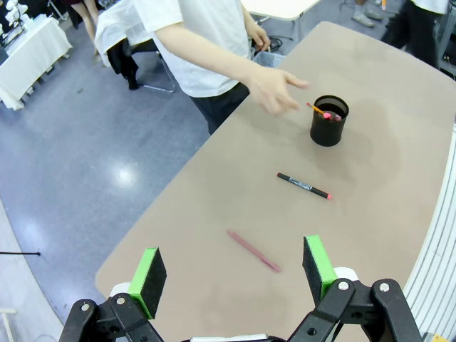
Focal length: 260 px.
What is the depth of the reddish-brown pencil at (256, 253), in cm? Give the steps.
True span ≈ 14.5 cm
Opposite edges: (227, 230), (280, 272)
Span in the image = √((280 − 227)² + (272 − 230)²) = 68 px
Distance from the camera = focal length × true span / span in the image = 260 × 14.5 / 68 = 55.4 cm
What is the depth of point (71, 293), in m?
1.469
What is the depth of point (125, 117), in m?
2.136
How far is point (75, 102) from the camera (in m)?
2.442
